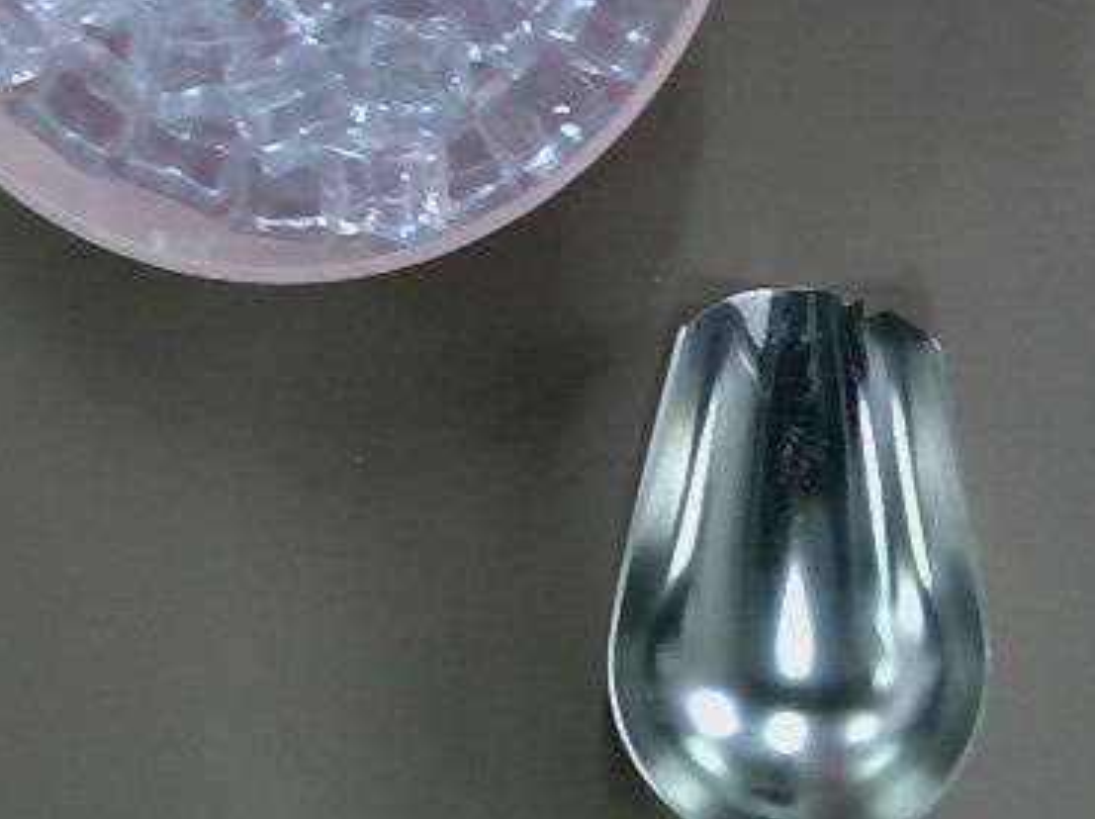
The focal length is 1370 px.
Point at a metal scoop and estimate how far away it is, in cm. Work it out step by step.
Position in the image: (796, 639)
Edges: (608, 673), (972, 729)
Apparent size = √((972 − 608)² + (729 − 673)²) = 368 px
Physical size ≈ 9.5 cm
Distance = focal length × physical size ÷ apparent size = 1370 × 9.5 ÷ 368 = 35.4 cm
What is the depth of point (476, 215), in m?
0.298
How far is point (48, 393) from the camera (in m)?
0.394
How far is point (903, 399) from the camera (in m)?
0.368
